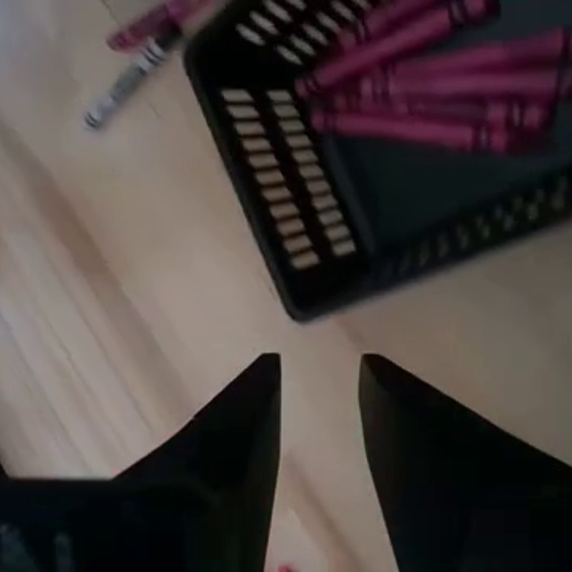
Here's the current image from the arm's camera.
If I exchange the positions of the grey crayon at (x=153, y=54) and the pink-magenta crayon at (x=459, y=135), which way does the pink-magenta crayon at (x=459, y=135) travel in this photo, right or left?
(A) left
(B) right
(A) left

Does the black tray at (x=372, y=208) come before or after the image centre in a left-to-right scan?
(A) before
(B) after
(B) after

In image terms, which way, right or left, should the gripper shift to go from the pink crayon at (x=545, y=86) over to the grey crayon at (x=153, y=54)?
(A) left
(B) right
(A) left

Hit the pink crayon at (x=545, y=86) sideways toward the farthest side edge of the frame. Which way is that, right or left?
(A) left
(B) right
(A) left

